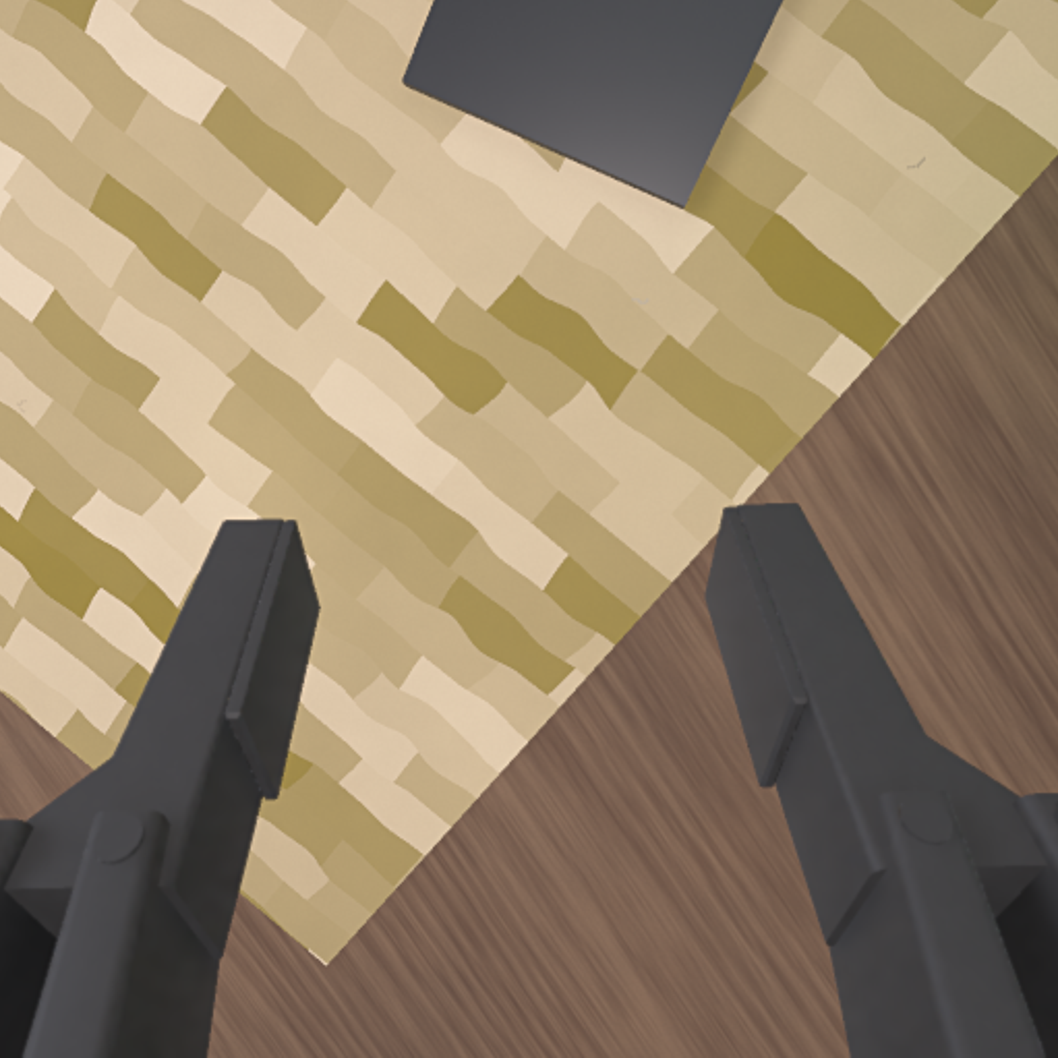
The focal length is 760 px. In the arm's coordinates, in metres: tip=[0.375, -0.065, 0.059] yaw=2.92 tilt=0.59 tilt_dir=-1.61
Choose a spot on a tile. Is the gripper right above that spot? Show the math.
Tile: at (605, 46)
Spot straight below the gripper: (542, 498)
Gap right in the image ≈ 0.017 m
Gap up in the image ≈ 0.102 m
Image right, in the arm's axes = (cos(yaw), sin(yaw)) = (cos(2.92), sin(2.92)) = (-0.976, 0.220)
Image up, in the arm's axes = (-sin(yaw), cos(yaw)) = (-0.220, -0.976)
Move = gap right * image right + gap up * image up = 0.017 * (-0.976, 0.220) + 0.102 * (-0.220, -0.976) = (-0.039, -0.096) m
Target = tip + move = (0.375, -0.065) + (-0.039, -0.096) = (0.336, -0.161) m
Length of the move = sqrt((-0.039)^2 + (-0.096)^2) = 0.104 m
Lined up (within 0.02 m)? 0.104 >= 0.02, so no
